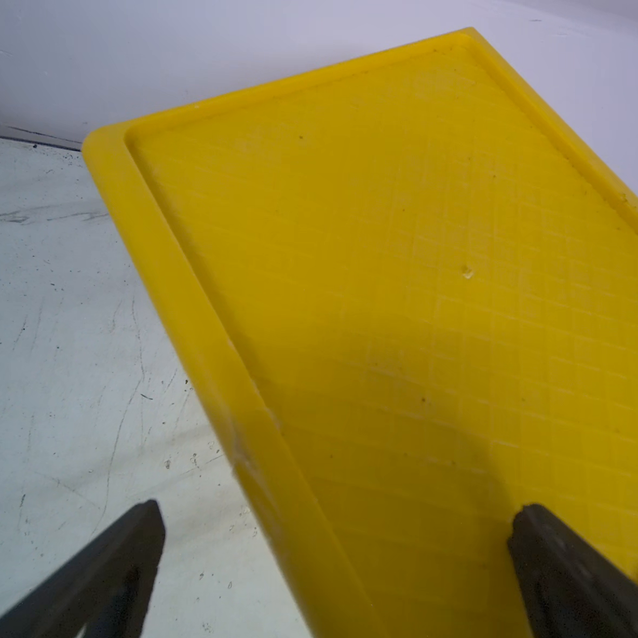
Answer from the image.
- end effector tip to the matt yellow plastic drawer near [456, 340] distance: 6.0 centimetres.
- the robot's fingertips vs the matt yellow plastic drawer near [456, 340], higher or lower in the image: Lower.
